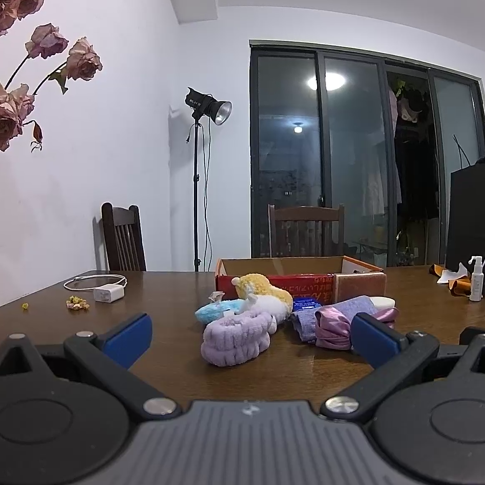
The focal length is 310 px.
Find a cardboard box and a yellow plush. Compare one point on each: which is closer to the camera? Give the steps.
Cardboard box: at (331, 279), depth ≈ 56.6 cm
Yellow plush: at (254, 283), depth ≈ 50.3 cm
Depths: 50.3 < 56.6
Answer: yellow plush
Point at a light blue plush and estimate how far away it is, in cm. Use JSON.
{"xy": [227, 305], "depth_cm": 46.5}
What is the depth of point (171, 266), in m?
2.246
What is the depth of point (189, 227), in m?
2.252
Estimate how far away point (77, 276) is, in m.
0.874
